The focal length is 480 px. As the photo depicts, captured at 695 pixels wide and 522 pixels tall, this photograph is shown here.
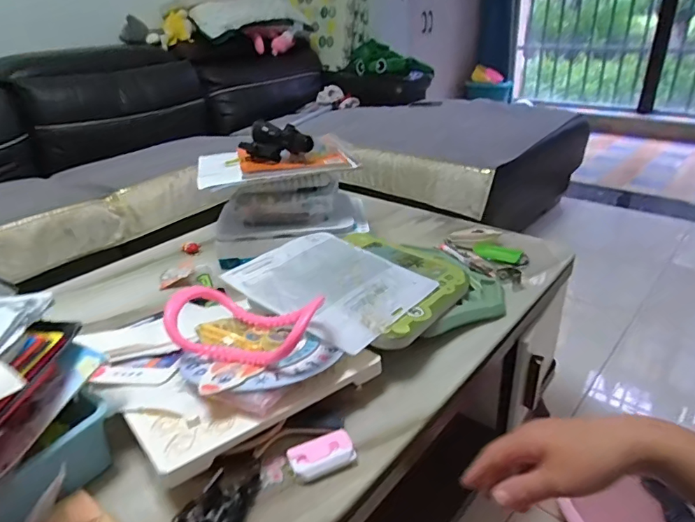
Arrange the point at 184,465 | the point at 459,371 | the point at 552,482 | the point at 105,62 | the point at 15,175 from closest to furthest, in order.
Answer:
1. the point at 552,482
2. the point at 184,465
3. the point at 459,371
4. the point at 15,175
5. the point at 105,62

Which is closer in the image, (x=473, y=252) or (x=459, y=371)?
(x=459, y=371)

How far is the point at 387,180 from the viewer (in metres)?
1.75

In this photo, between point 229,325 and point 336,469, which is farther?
point 229,325

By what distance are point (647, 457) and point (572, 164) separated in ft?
7.18

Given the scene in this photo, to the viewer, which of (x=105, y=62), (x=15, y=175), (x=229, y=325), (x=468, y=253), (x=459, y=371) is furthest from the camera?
(x=105, y=62)

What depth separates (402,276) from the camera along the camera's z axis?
75.2 cm

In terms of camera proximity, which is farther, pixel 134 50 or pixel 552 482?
pixel 134 50

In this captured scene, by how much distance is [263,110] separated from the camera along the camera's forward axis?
250.4 centimetres

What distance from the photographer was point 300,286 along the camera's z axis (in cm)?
68.6

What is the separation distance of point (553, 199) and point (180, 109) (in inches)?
70.92

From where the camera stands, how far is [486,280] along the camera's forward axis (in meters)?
0.82

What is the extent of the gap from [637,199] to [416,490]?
1890mm

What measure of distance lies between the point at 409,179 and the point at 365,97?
1210mm

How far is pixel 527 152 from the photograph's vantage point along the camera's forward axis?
2065 millimetres

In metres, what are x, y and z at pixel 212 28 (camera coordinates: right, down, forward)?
(-0.658, -1.130, 2.339)

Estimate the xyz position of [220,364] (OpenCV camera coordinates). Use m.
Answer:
(-0.149, 0.122, 0.563)

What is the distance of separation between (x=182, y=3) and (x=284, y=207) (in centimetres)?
201.4

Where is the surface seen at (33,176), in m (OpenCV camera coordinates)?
(-1.138, -0.306, 1.747)

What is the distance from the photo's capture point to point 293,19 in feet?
8.36

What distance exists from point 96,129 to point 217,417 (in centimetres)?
174.0

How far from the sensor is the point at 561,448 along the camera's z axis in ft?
1.19

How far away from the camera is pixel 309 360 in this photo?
563 millimetres
